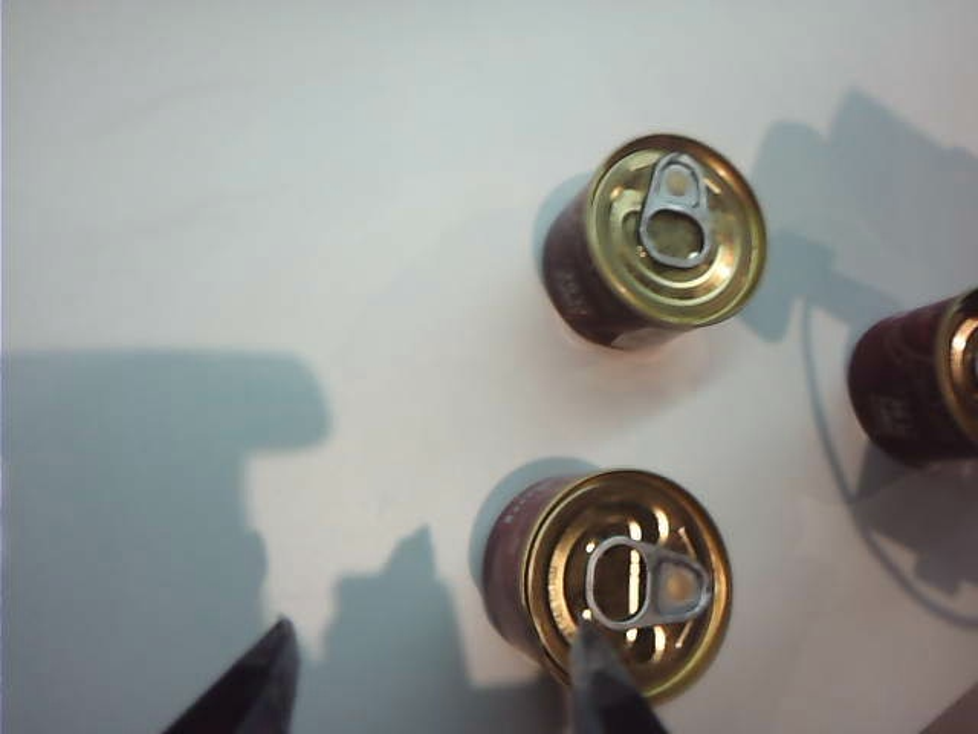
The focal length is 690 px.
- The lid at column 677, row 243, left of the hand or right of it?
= right
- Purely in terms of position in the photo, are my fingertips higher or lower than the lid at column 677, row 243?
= lower
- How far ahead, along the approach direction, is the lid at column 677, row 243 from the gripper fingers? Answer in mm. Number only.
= 116
